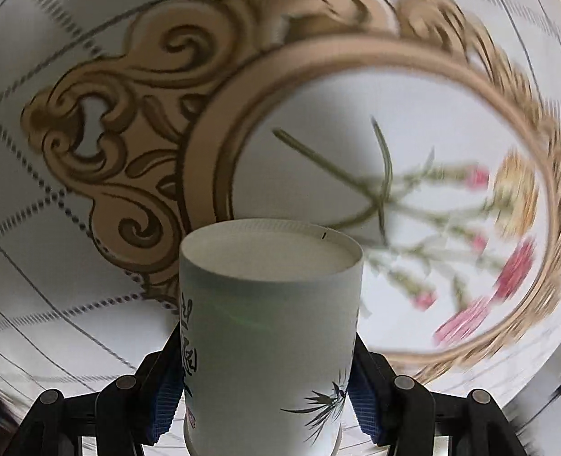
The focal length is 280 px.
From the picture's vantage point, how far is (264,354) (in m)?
0.07

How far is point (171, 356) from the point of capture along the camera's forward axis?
85mm

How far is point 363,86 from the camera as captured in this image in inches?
3.25

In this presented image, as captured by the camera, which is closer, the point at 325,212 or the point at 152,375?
the point at 152,375

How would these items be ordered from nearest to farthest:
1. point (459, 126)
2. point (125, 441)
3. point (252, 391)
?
point (125, 441) < point (252, 391) < point (459, 126)

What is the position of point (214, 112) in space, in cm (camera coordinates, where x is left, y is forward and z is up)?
(2.1, 8.4, 3.8)

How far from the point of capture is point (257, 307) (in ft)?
0.21

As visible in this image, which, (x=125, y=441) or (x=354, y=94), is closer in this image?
(x=125, y=441)

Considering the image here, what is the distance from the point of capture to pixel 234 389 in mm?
68

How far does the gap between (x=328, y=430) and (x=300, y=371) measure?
37 millimetres

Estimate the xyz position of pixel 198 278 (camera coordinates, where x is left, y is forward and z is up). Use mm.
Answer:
(21, 68, -13)

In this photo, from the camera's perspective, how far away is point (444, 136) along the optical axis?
91 mm

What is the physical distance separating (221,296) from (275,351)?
0.02m

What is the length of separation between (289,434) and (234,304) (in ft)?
0.16

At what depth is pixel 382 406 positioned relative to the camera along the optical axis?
2.61 inches

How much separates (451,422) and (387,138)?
0.10 metres

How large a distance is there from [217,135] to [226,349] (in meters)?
0.07

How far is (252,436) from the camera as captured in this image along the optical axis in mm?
70

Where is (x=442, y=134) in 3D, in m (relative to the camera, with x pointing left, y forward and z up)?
(-0.062, 0.091, 0.037)

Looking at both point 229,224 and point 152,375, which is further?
point 229,224

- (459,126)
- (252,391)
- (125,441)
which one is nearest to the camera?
(125,441)

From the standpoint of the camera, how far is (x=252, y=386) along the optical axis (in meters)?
0.07
